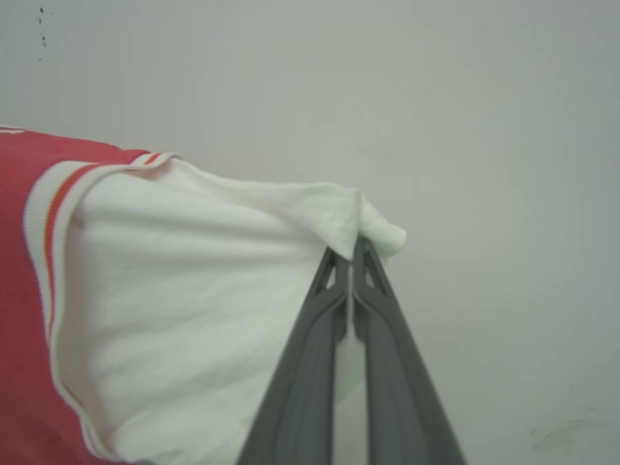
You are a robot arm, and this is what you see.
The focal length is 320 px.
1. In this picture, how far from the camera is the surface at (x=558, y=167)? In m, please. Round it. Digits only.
0.30
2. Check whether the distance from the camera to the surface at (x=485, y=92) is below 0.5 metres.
Yes
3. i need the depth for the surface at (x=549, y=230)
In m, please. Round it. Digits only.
0.32
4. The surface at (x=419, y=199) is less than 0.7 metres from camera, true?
Yes
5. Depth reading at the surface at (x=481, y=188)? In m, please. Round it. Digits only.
0.32
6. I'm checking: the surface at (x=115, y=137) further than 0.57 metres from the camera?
No
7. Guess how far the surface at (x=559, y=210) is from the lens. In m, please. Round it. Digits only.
0.31
